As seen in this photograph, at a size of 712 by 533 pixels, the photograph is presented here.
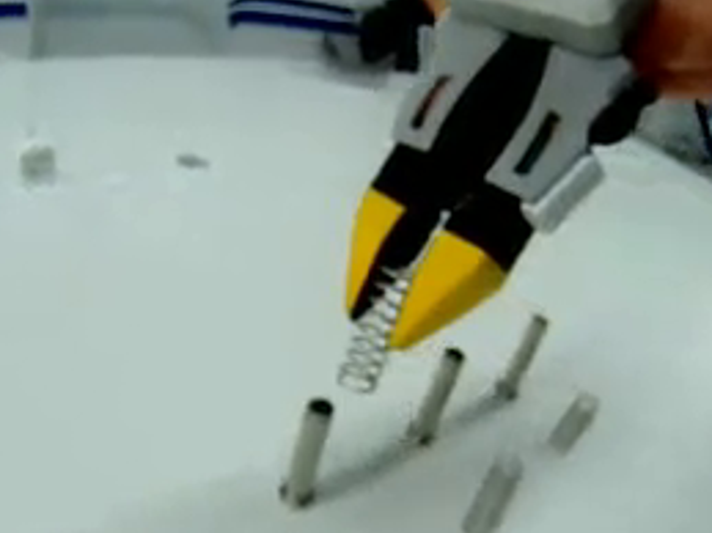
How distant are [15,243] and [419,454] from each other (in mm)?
317

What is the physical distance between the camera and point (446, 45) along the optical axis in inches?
8.57

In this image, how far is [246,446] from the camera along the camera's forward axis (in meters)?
0.272

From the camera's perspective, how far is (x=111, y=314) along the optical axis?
13.20 inches

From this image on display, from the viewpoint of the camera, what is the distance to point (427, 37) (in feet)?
5.093

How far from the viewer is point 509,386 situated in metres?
0.355

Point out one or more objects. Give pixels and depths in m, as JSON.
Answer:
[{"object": "spring", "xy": [375, 336], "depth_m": 0.215}]

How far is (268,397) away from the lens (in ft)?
1.009

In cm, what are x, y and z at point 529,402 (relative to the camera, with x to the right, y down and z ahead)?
(11.3, 8.7, 36.0)

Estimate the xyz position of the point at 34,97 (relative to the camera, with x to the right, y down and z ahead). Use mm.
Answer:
(-441, -245, 700)

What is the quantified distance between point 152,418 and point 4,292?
148mm

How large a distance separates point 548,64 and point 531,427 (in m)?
0.228

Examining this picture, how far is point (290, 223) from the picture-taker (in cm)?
50.6

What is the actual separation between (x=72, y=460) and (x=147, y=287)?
0.508ft

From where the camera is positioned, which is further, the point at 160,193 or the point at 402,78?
the point at 402,78

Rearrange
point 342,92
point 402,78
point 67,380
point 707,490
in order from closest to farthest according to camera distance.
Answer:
point 67,380, point 707,490, point 342,92, point 402,78

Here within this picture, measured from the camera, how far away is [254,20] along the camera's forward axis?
7.723 feet

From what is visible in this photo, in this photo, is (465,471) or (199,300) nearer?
(465,471)
